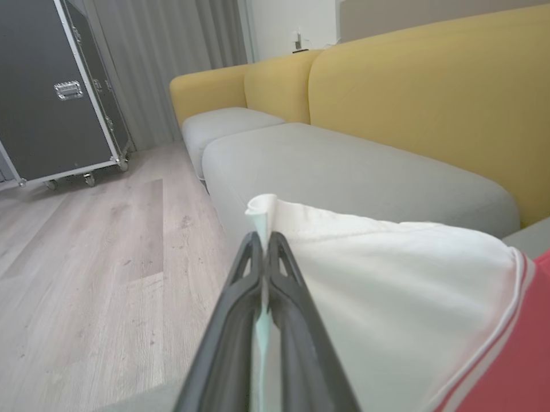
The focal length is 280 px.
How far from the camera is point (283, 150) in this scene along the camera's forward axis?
3.134 feet

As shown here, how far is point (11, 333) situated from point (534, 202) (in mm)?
1506

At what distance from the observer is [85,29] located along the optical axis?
2161 millimetres

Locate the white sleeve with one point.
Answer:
[384,275]

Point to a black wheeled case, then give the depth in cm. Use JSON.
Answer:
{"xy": [23, 86], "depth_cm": 174.1}

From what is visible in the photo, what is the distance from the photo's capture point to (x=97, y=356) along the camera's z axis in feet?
2.371

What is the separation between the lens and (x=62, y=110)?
186.8 cm

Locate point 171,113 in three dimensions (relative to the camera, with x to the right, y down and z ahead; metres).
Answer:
(-1.173, -1.056, 3.153)

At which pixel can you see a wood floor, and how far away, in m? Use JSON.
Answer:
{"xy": [69, 258], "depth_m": 1.208}

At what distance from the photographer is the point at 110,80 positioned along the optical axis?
2818 millimetres

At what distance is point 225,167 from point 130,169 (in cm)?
181.6

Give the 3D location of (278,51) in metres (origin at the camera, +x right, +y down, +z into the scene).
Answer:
(0.028, -1.305, 2.404)

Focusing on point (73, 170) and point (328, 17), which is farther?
point (73, 170)

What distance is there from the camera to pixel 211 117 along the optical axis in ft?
6.771

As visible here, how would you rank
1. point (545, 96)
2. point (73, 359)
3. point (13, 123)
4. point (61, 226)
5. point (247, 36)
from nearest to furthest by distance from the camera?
point (545, 96)
point (73, 359)
point (61, 226)
point (13, 123)
point (247, 36)

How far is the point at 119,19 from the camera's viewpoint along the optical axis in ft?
8.838

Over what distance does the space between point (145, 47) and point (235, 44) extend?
3.161 feet

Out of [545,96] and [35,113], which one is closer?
[545,96]

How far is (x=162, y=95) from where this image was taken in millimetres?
3069

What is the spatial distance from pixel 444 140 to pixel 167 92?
3.022 m
